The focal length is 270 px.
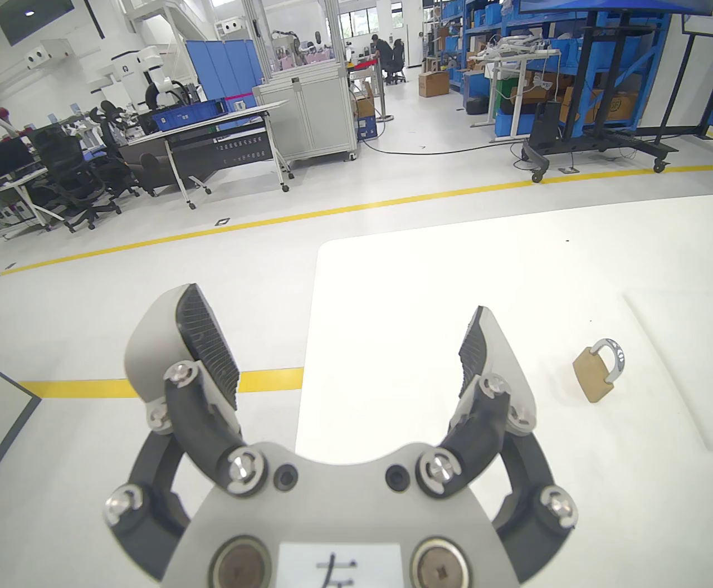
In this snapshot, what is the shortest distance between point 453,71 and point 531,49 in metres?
3.56

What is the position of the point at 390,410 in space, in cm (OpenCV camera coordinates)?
(4.7, 12.2, 28.0)

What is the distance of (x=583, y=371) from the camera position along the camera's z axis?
25.9cm

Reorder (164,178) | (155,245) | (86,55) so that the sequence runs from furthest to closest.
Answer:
(86,55) → (164,178) → (155,245)

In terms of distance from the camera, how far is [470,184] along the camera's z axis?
2.13 m

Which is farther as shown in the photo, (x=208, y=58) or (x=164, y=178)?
(x=208, y=58)

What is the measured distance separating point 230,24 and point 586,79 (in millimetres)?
6354

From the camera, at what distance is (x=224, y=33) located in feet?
16.34

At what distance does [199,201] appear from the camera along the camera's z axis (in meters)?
2.88

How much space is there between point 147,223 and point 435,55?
670.0 centimetres

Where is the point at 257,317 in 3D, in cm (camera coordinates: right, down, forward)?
(-49.5, 12.5, 148.8)

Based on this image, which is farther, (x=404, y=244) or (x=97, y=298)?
(x=97, y=298)

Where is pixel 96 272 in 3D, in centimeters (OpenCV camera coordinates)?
(-214.4, -19.0, 217.2)

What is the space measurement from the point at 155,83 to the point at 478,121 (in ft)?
12.55

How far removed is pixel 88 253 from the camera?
8.172ft

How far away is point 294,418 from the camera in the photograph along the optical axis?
1.04 metres

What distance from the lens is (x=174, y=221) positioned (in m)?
2.63

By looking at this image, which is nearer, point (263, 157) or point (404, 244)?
point (404, 244)

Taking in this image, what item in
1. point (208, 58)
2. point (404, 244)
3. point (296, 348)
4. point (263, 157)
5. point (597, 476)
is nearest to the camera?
point (597, 476)

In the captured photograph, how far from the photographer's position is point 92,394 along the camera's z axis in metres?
1.28

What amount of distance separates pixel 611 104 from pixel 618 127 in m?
0.23

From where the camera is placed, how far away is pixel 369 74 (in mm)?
3563

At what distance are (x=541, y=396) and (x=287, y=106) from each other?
3.31 meters
